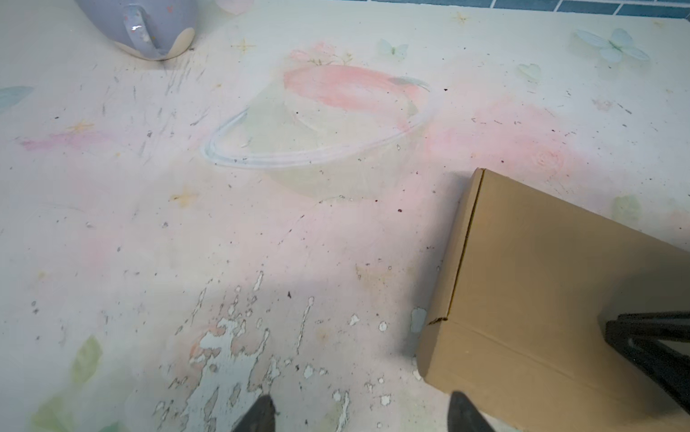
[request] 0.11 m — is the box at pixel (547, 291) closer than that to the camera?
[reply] no
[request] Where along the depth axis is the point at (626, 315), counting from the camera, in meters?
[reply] 0.200 m
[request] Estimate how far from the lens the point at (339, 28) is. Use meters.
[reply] 0.446 m
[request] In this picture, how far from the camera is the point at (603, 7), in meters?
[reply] 0.560 m
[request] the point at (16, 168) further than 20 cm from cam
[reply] yes
